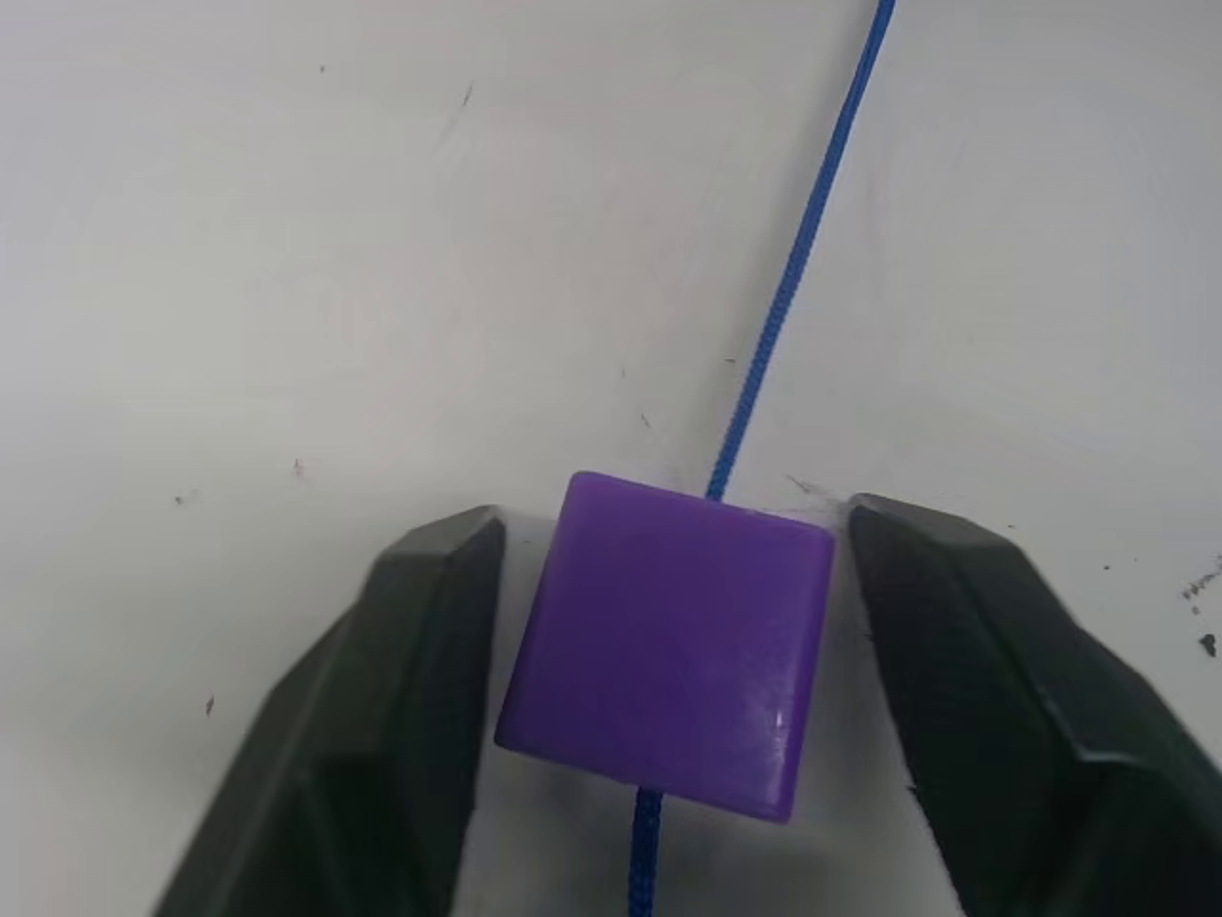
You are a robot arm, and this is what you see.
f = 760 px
gripper opening for the purple block ... 3.1 cm
viewer distance to the purple block ... 7.9 cm
